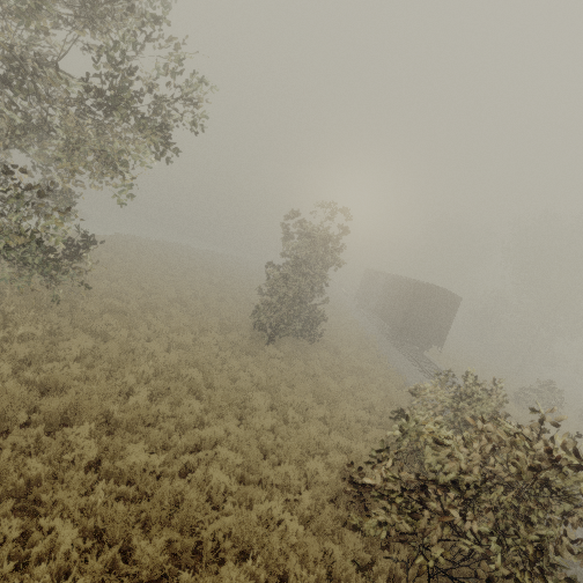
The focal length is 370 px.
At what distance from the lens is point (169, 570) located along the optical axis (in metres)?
5.35

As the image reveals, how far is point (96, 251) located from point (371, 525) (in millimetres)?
24719

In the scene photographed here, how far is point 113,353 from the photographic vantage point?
419 inches

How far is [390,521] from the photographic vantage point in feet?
17.7

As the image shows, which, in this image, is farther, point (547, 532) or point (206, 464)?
point (206, 464)

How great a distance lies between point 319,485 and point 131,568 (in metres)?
4.09

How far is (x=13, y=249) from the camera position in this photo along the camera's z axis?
9968mm

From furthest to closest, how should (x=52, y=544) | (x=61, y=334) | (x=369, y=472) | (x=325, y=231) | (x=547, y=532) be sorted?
(x=325, y=231)
(x=61, y=334)
(x=369, y=472)
(x=52, y=544)
(x=547, y=532)

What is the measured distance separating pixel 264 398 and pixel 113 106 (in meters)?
8.56

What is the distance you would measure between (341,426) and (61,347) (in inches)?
327

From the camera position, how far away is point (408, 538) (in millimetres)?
7249

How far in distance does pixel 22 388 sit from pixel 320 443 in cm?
696

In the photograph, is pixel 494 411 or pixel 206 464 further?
pixel 494 411

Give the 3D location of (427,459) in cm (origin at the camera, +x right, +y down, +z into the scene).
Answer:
(249, 309, 673)

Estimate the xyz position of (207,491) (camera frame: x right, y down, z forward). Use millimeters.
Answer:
(-1577, 3765, 6989)

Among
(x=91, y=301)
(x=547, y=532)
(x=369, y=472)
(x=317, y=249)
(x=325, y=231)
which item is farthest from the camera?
(x=317, y=249)

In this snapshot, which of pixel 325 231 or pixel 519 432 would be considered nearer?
pixel 519 432

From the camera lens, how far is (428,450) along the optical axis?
22.4ft

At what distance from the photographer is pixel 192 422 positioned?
8.83 metres

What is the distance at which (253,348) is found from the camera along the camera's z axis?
15.6 metres

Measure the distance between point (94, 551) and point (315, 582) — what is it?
3.43 m
